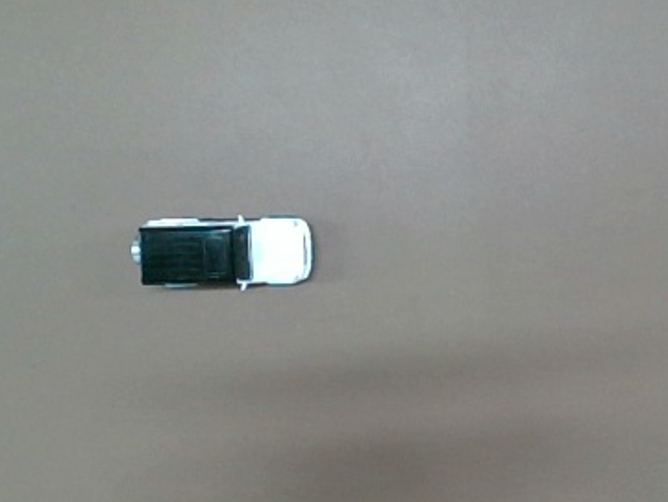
how far away is point column 36, row 401 from the camera in this shot
In centimetres, please. 61.5
Are the camera and point column 184, row 373 separated by more than 100 cm? no
Point column 535, row 176 is how far from the camera? In centimetres, please. 55.9
the depth at point column 100, row 415? In centimetres, please. 61.1
what is distance of point column 443, row 414 to the camera
In centimetres, please. 57.8
Could you estimate how far point column 550, row 301 is from the camera? In centimetres, please. 56.3
